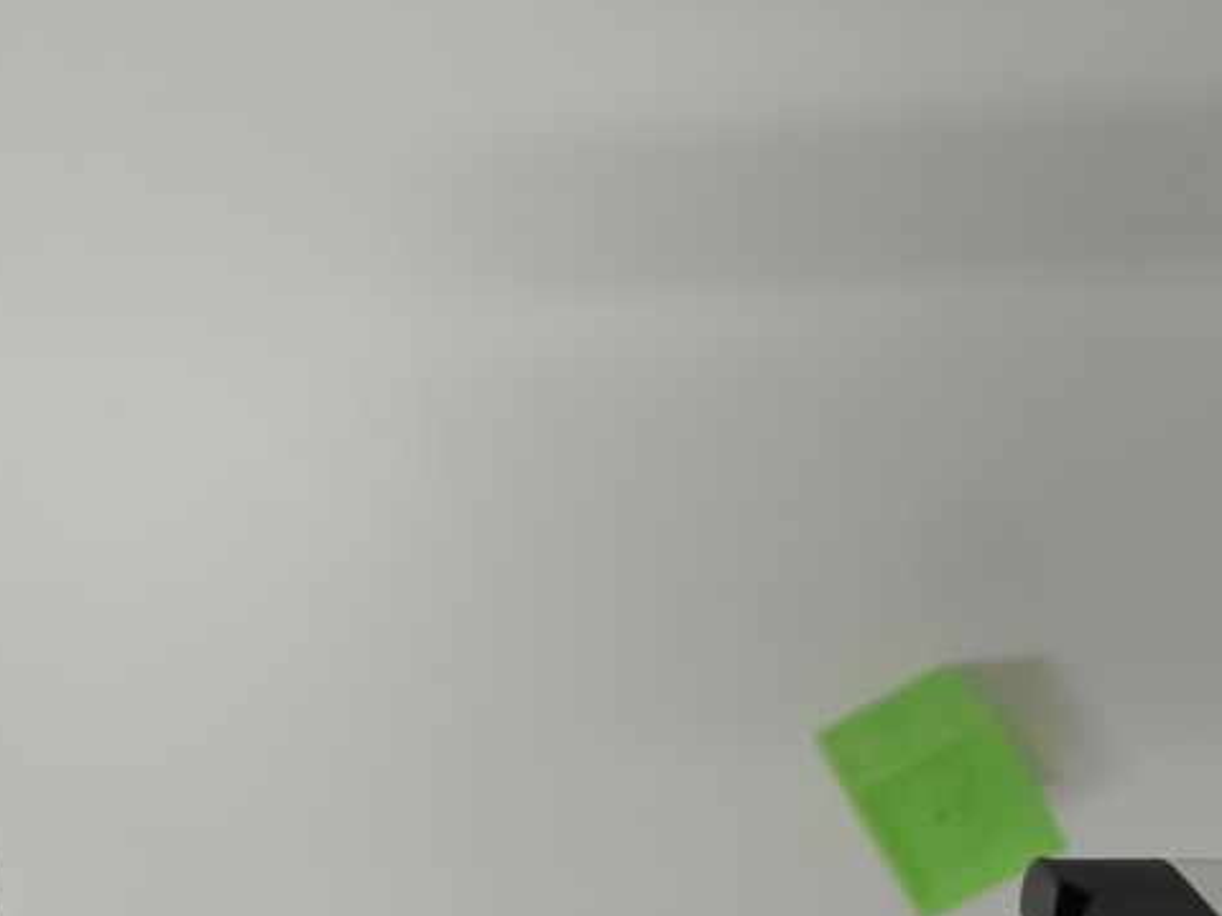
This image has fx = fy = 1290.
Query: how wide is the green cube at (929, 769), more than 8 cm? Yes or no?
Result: no
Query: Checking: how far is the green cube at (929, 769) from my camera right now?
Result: Depth: 42.5 cm.
